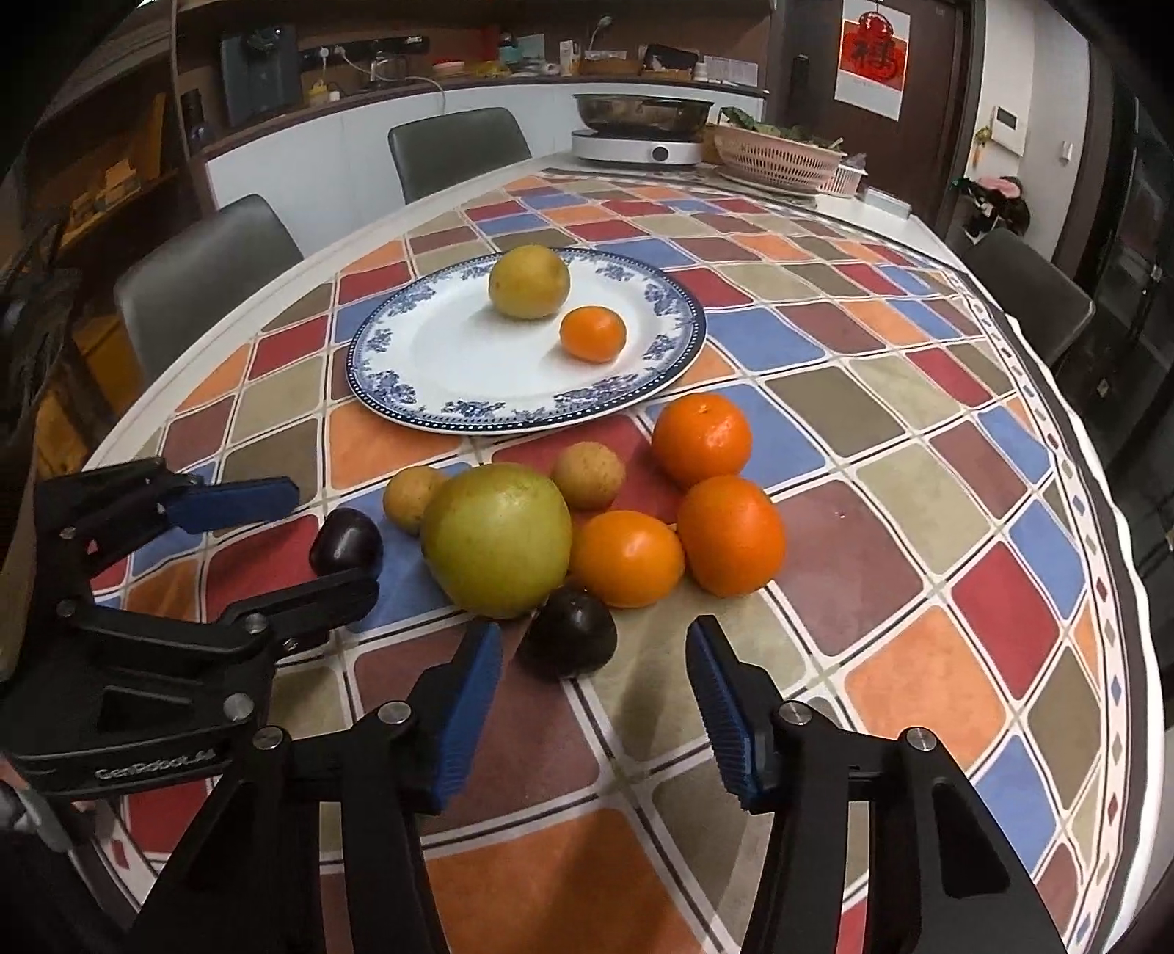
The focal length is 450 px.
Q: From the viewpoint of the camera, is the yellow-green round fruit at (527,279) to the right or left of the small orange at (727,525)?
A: Left.
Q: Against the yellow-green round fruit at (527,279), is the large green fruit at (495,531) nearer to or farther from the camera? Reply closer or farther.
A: Closer.
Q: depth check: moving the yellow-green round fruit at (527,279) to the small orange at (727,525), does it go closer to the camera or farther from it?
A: Closer.
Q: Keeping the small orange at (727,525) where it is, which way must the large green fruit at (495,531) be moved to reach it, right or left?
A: Right.
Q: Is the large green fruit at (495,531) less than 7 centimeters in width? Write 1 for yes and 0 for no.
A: 1
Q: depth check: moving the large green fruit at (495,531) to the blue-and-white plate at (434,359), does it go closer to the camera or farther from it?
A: Farther.
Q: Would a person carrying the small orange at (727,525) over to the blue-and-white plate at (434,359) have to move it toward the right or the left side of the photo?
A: Left.
